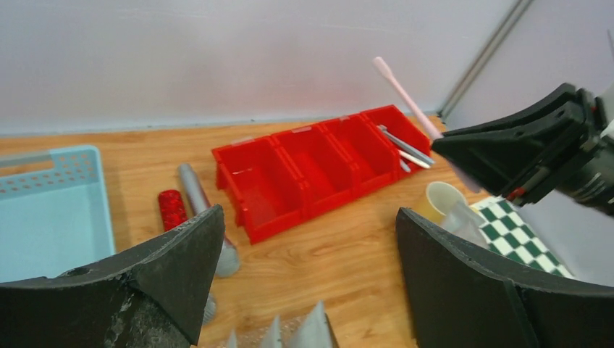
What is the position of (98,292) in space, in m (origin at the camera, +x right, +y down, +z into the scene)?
(-0.041, 0.022, 0.060)

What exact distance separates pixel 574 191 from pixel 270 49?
21.97 inches

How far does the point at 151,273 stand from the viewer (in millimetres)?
80

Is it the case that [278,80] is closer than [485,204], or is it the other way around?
[278,80]

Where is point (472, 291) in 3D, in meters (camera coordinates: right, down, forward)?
(0.041, 0.029, 0.079)

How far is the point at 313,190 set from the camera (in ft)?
2.174

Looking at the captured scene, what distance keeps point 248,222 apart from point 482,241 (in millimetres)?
355

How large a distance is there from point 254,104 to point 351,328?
51.4 cm

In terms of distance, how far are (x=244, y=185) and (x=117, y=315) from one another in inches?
22.32

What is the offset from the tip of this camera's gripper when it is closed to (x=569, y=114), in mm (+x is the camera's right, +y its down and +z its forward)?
(191, -63, 79)

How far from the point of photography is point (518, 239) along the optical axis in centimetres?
72.1

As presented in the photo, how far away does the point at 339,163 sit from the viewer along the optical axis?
648 mm

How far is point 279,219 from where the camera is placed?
549mm

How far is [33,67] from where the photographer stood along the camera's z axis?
510mm

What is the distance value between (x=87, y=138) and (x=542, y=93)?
102.1cm

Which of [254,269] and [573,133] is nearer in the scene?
[573,133]

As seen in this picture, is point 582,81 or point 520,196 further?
point 582,81

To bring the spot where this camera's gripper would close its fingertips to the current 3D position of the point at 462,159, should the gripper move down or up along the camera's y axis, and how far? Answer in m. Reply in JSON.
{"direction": "up", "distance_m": 0.035}

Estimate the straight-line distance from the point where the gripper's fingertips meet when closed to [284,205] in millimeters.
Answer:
473

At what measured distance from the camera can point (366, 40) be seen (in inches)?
27.82

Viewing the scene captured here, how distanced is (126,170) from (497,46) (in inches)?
37.20

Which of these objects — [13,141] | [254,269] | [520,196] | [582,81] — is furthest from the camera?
[582,81]

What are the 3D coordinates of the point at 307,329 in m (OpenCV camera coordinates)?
(-0.006, 0.175, 0.357)

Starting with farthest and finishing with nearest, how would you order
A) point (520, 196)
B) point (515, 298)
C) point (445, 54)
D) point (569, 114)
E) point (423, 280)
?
1. point (445, 54)
2. point (520, 196)
3. point (569, 114)
4. point (423, 280)
5. point (515, 298)

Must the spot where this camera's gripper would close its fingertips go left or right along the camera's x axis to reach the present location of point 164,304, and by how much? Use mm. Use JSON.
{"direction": "left", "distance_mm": 40}

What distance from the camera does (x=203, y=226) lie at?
4.64 inches

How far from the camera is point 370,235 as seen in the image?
0.630 metres
